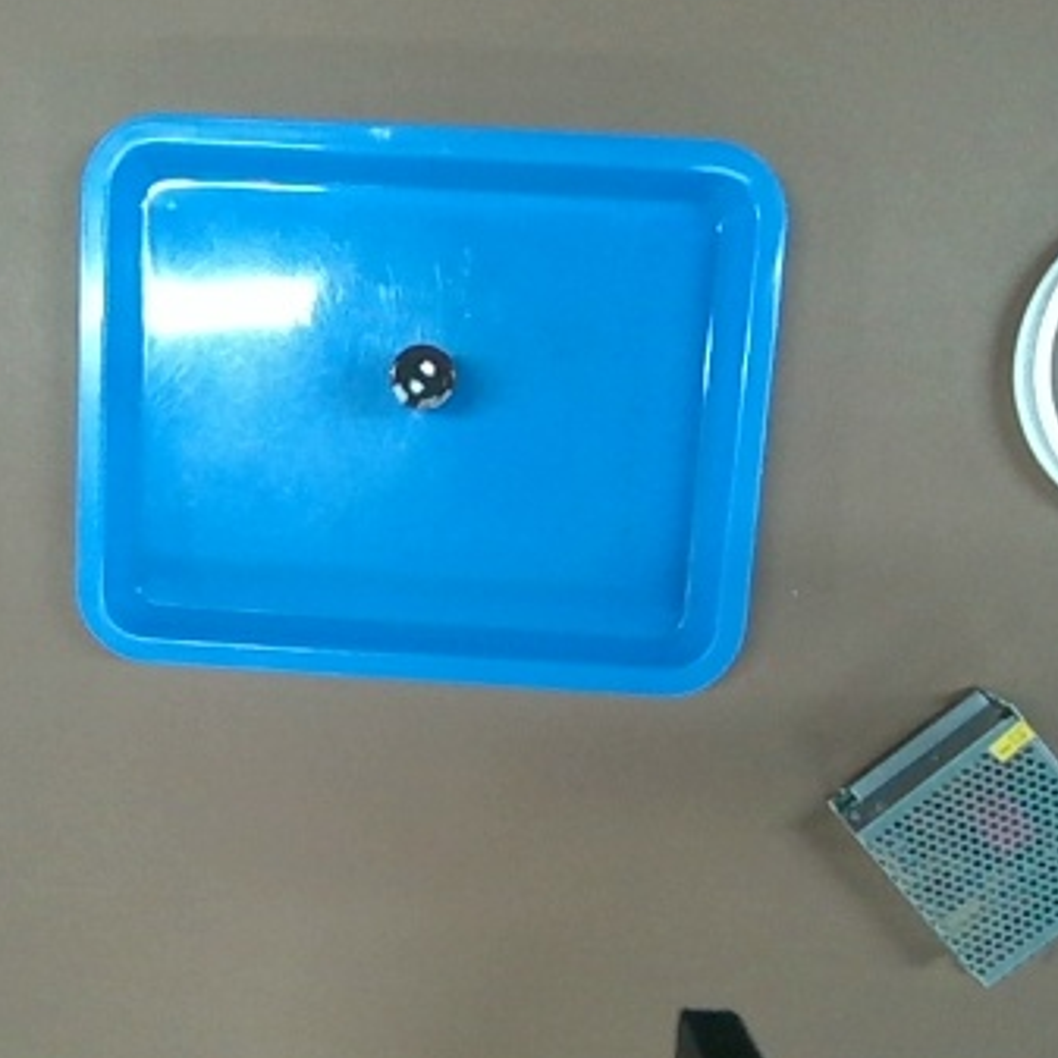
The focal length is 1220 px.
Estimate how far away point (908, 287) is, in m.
0.595
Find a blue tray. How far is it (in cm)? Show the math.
Position in the image: (532, 532)
Edge pixels: (79, 387), (763, 420)
Size in the image = √((763 - 79)² + (420 - 387)²) = 685 px
True size ≈ 33.2 cm
Depth = focal length × true size / size in the image = 1220 × 33.2 / 685 = 59.1 cm
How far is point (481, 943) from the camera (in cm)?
66.3
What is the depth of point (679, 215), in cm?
59.3
